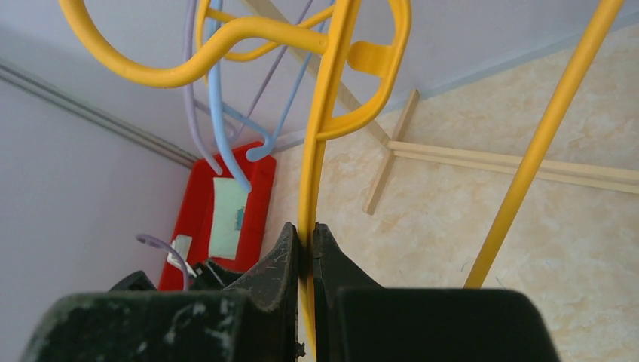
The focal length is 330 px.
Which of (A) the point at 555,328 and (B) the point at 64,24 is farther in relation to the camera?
(B) the point at 64,24

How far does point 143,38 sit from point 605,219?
0.797 metres

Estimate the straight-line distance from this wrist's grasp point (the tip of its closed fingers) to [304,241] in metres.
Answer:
0.027

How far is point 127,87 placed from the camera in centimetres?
72.5

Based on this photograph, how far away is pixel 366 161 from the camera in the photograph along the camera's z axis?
69.2 centimetres

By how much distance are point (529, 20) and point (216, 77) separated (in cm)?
54.8

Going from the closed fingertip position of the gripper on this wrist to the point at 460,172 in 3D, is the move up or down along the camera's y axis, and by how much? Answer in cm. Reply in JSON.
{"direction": "up", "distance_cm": 3.9}

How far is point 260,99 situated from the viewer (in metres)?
0.746

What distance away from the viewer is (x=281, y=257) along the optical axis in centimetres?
9.9

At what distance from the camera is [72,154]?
74.7 centimetres

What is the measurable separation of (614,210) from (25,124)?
3.476 ft

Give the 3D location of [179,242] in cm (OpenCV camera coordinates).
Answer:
(-23.6, 10.0, 54.7)

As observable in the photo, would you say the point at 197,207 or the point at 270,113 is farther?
the point at 197,207

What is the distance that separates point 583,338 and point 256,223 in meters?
0.608

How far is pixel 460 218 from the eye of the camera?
0.533 m

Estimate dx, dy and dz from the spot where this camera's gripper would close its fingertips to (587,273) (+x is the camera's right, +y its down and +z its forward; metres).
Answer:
(0.346, 0.095, 0.263)

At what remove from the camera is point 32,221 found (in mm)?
666

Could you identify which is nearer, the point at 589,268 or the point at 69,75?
the point at 589,268

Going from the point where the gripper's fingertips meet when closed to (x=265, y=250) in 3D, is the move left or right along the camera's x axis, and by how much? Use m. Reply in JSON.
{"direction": "left", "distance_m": 0.123}

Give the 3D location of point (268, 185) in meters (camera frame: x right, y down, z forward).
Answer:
(-0.128, 0.005, 0.818)

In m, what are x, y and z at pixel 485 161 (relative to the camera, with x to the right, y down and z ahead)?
(0.263, -0.035, 0.515)

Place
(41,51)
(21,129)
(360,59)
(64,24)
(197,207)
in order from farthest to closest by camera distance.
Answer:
(197,207) → (21,129) → (41,51) → (64,24) → (360,59)

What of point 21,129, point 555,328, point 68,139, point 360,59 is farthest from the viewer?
point 68,139

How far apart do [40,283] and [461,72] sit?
0.942m

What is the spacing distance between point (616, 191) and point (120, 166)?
39.00 inches

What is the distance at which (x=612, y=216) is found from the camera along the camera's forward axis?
16.49 inches

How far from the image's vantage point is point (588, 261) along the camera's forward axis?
415 millimetres
